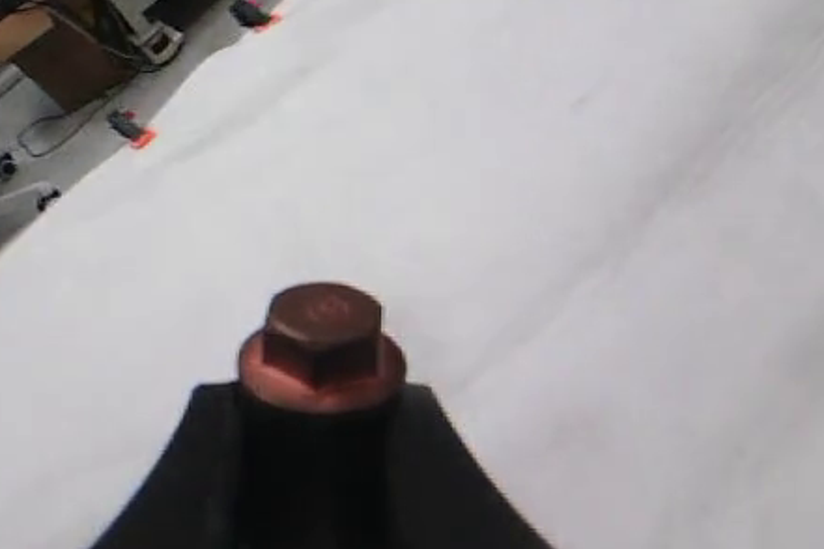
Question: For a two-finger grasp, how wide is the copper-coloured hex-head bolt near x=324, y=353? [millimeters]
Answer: 18

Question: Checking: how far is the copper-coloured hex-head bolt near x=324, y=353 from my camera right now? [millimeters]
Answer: 101

